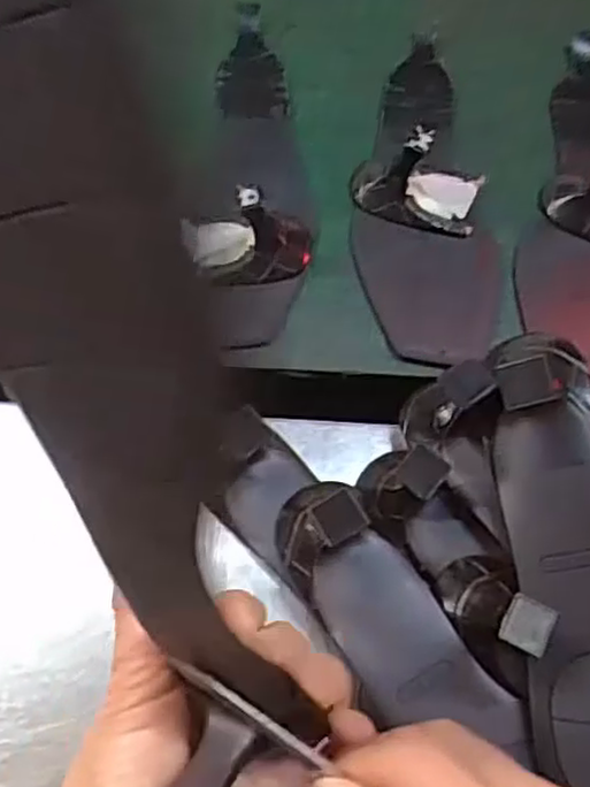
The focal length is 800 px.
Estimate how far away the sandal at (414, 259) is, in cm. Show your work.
Edge pixels: (394, 67), (477, 356)
Real span ≈ 18.4 cm
Span in the image = √((477 − 394)² + (356 − 67)²) = 301 px
Distance = focal length × real span ÷ span in the image = 800 × 18.4 ÷ 301 = 48.9 cm
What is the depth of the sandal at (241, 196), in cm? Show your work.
Edge pixels: (249, 2), (249, 348)
Real span ≈ 21.4 cm
Span in the image = 348 − 2 = 346 px
Distance = focal length × real span ÷ span in the image = 800 × 21.4 ÷ 346 = 49.5 cm
